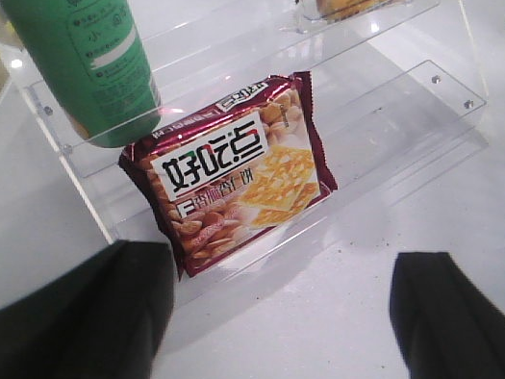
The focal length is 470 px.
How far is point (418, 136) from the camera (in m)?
0.465
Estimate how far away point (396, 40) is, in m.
0.553
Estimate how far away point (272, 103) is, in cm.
32.9
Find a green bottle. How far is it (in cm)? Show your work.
Position in the image: (67, 9)
Opposite edges: (35, 61), (134, 26)
Size in pixels = √((134 - 35)² + (61 - 26)²) = 105 px
True size ≈ 6.2 cm
Depth = focal length × true size / size in pixels = 470 × 6.2 / 105 = 27.8 cm
